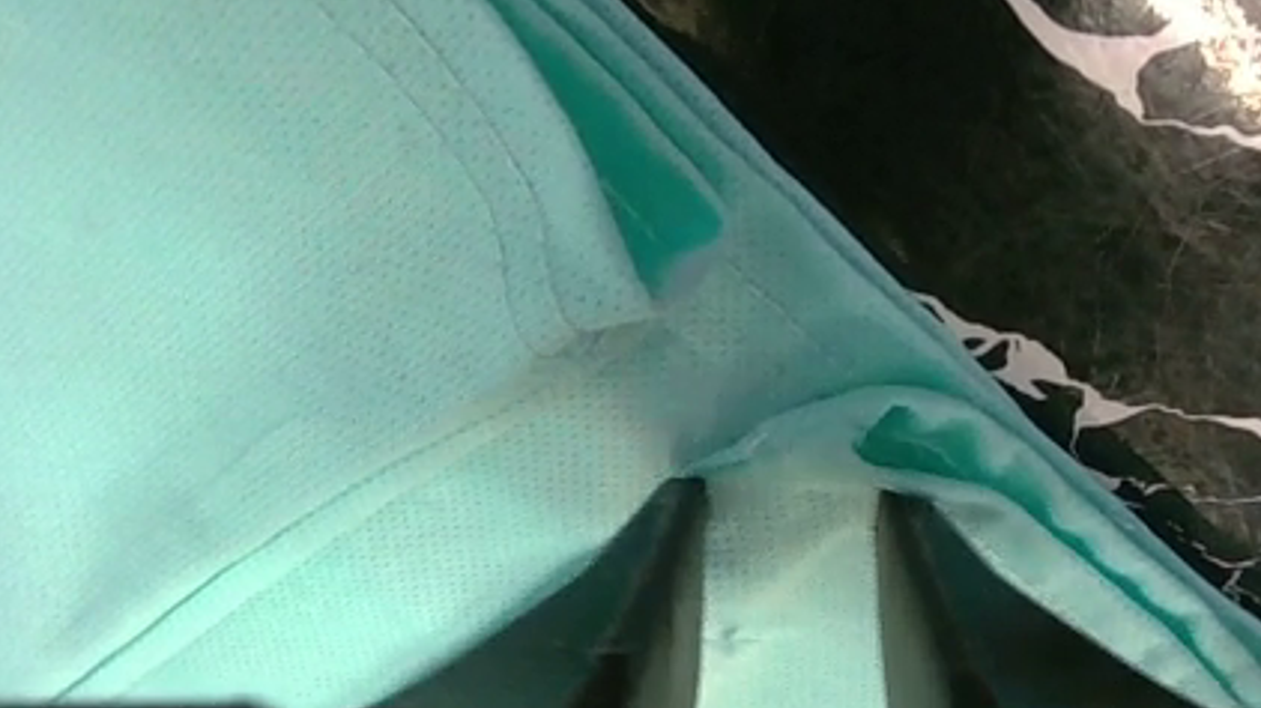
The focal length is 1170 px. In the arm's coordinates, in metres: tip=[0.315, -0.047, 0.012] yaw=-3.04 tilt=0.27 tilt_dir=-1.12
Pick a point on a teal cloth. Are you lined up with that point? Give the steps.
Teal cloth: at (300, 258)
Where the gripper would land: (788, 501)
Error right in the image ≈ -0.056 m
Error up in the image ≈ 0.034 m
Image right, in the arm's axes = (cos(yaw), sin(yaw)) = (cos(-3.04), sin(-3.04)) = (-0.995, -0.101)
Image up, in the arm's axes = (-sin(yaw), cos(yaw)) = (0.101, -0.995)
Move = error right · image right + error up · image up = -0.056 · (-0.995, -0.101) + 0.034 · (0.101, -0.995) = (0.059, -0.028) m
Target = tip + move = (0.315, -0.047) + (0.059, -0.028) = (0.374, -0.075) m
Distance to move = √(0.059² + (-0.028)²) = 0.065 m
Lined up (within 0.02 m)? 0.065 ≥ 0.02, so no
